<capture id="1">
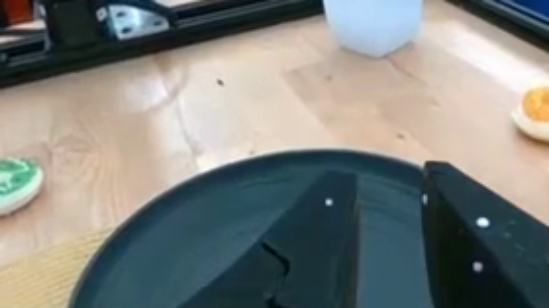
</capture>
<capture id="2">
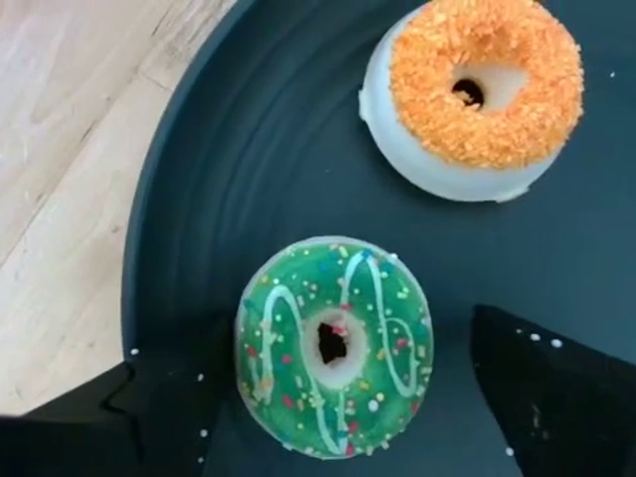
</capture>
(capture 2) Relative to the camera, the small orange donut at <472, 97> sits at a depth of 101 mm.
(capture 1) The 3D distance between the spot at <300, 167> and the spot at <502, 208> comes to 286 mm.
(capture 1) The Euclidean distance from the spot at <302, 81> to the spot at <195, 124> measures 97 mm.
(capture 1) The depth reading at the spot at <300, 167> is 369 mm.
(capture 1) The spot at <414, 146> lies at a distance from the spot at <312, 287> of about 358 mm.
